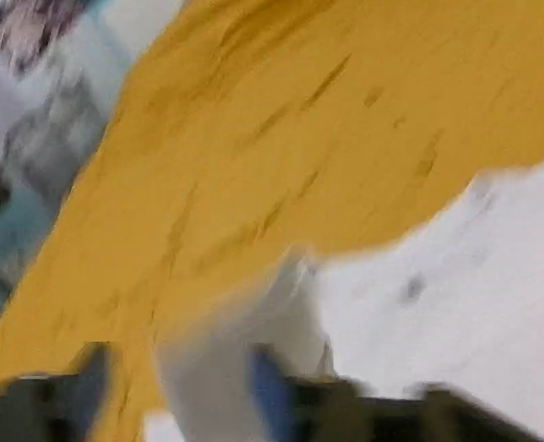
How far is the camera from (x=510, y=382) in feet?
0.840

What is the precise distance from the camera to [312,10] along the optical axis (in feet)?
4.066

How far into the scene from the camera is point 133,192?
3.306 feet

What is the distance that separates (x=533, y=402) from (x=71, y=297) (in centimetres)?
68.5

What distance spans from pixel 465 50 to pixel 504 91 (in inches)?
6.27

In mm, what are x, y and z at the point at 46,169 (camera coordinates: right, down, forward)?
(-865, -205, 1850)

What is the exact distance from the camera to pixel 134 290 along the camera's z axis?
65.8cm

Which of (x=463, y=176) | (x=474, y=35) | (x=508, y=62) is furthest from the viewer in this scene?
(x=474, y=35)

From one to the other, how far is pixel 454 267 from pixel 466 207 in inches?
2.67

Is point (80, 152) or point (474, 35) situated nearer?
point (474, 35)

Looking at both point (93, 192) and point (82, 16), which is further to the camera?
point (82, 16)

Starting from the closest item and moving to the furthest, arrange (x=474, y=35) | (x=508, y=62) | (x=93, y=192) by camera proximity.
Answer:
(x=508, y=62)
(x=474, y=35)
(x=93, y=192)

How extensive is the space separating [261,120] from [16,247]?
1.481 meters

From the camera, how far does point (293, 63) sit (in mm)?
1046

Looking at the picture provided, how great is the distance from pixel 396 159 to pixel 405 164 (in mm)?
20

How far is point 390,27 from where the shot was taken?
87.2 centimetres

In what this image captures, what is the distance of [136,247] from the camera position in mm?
778

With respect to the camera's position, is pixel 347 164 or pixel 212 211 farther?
pixel 212 211

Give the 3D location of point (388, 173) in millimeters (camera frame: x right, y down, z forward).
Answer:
(119, -48, 515)

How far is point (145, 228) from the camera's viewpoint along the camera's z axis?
2.662ft

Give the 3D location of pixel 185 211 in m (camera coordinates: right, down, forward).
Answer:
(-0.131, -0.014, 0.781)

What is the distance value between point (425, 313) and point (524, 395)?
0.101m

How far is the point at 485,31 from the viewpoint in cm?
61.8
